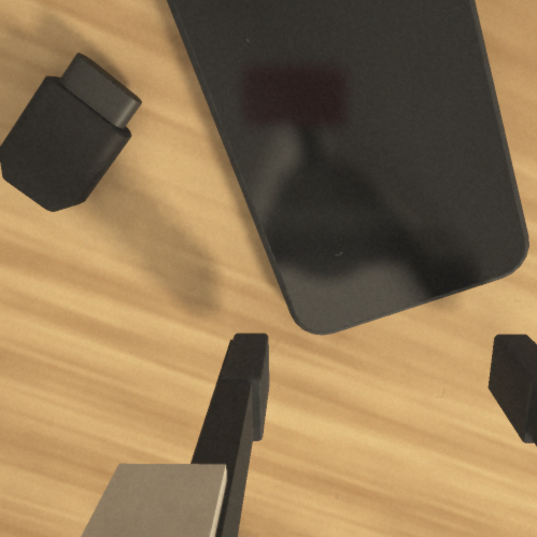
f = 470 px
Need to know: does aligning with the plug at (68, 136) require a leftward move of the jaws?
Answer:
Yes
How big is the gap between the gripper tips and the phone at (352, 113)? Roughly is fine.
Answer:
The gap between the jaw tips and the phone at (352, 113) is about 7cm.
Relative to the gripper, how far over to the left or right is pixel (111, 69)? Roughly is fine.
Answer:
In the left-right direction, pixel (111, 69) is displaced from the claw by 7cm left.
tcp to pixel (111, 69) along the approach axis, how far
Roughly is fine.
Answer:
In the gripper's forward direction, the gap from the tips to pixel (111, 69) measures 1cm.
